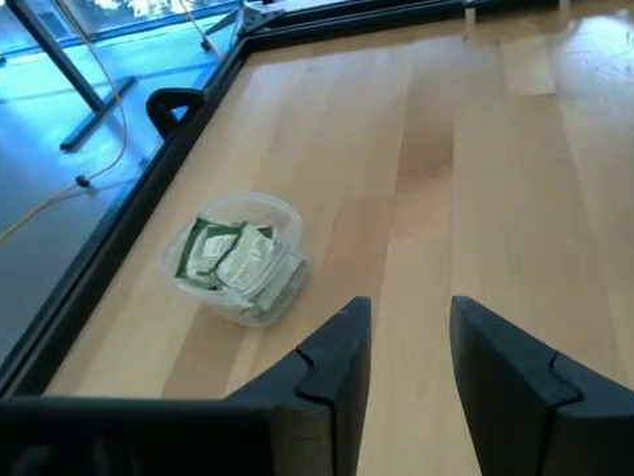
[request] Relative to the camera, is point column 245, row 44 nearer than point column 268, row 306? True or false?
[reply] False.
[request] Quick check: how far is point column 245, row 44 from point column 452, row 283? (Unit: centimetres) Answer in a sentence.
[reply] From point column 245, row 44 to point column 452, row 283 it is 49.9 cm.
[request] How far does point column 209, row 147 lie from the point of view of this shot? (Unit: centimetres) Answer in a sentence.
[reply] In camera coordinates, point column 209, row 147 has a depth of 48.7 cm.
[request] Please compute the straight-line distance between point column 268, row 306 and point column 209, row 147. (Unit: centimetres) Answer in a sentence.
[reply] Point column 268, row 306 and point column 209, row 147 sit about 25.9 cm from each other.
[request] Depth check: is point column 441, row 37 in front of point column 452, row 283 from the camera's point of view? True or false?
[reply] False.
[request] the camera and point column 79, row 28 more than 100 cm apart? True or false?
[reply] True.
